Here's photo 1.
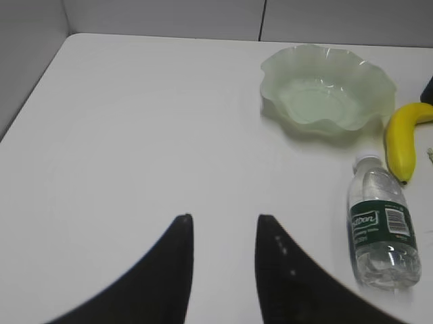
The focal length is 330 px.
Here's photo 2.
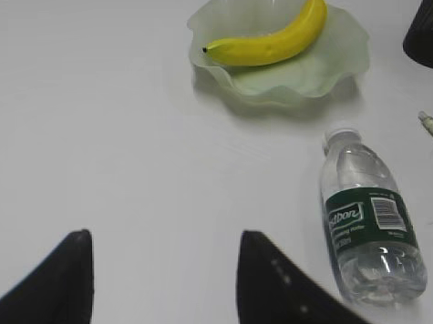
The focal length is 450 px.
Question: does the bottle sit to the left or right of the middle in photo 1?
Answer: Right

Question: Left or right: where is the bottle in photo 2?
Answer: Right

